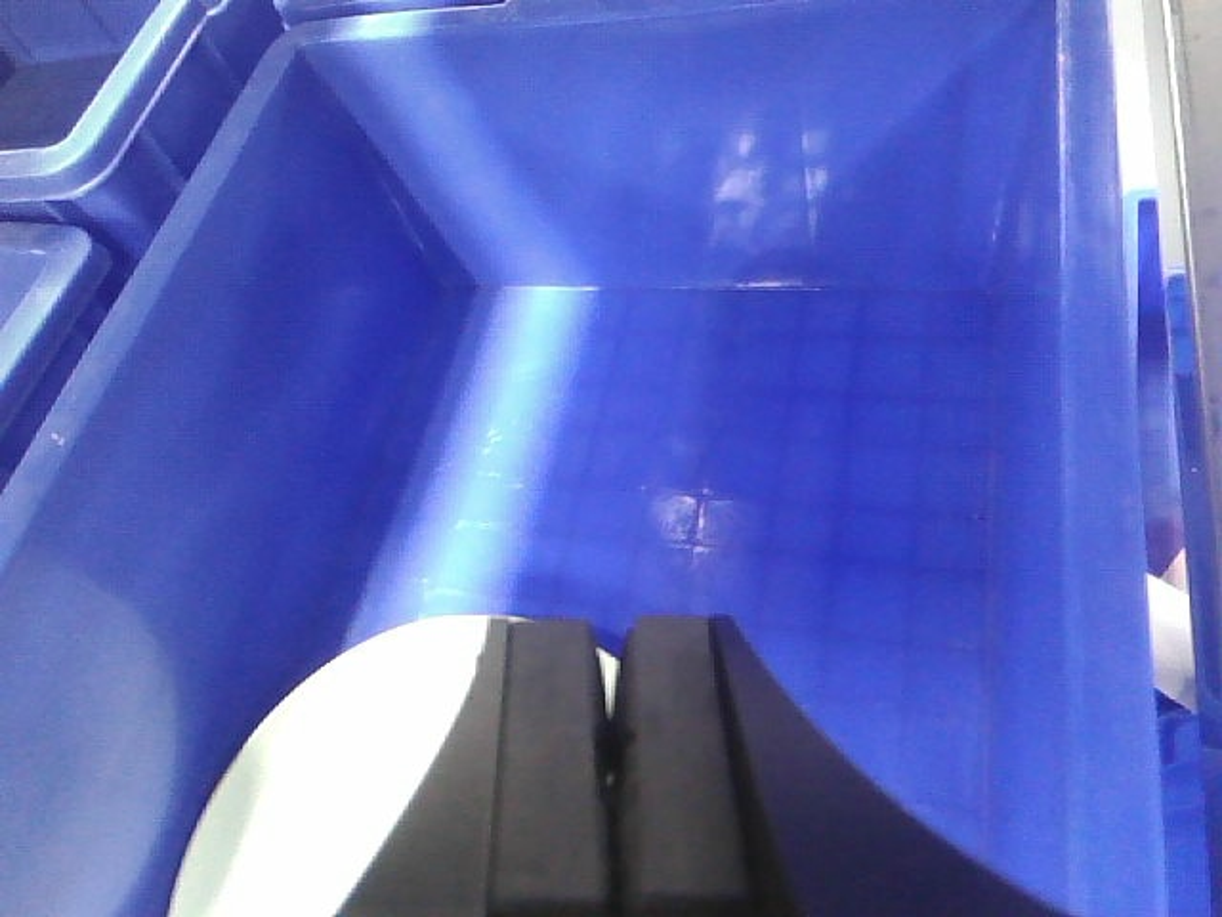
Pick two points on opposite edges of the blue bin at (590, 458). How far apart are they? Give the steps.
Real span: about 34.8 cm
Endpoints: (25, 458), (1137, 458)
Span in the image = 1137 - 25 = 1112 px
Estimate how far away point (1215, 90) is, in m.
0.49
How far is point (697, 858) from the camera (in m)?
0.08
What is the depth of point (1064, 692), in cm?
22.5
